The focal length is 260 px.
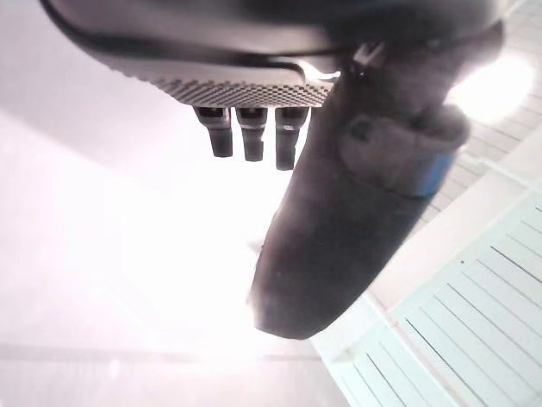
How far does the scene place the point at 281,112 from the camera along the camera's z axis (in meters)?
0.127

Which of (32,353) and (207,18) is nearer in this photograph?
(207,18)

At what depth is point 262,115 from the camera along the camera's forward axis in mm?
139

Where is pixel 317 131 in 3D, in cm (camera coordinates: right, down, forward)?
(1.0, -1.5, 5.6)

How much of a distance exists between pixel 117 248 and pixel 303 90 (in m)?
0.535

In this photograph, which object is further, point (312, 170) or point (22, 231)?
point (22, 231)

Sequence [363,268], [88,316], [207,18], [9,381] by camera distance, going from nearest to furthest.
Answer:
[207,18]
[363,268]
[9,381]
[88,316]

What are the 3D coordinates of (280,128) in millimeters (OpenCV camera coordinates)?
(5, -39, 137)

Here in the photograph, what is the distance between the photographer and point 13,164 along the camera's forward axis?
0.383 metres

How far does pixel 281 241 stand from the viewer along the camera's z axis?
0.233 feet

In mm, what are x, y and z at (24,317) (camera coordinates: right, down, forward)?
(-341, 158, 348)

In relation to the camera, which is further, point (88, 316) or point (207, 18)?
point (88, 316)

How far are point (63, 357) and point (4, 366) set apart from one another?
0.221ft

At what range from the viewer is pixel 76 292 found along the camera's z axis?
0.414 meters

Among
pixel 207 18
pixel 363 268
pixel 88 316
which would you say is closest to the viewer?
pixel 207 18

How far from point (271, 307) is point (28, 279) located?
0.460 metres

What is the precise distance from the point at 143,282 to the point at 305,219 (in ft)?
1.795

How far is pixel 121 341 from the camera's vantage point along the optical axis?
43.2cm

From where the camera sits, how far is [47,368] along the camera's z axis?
1.121 ft

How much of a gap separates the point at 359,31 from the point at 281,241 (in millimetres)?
49

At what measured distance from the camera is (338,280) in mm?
70

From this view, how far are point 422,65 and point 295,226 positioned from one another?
0.041 metres

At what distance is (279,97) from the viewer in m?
0.077
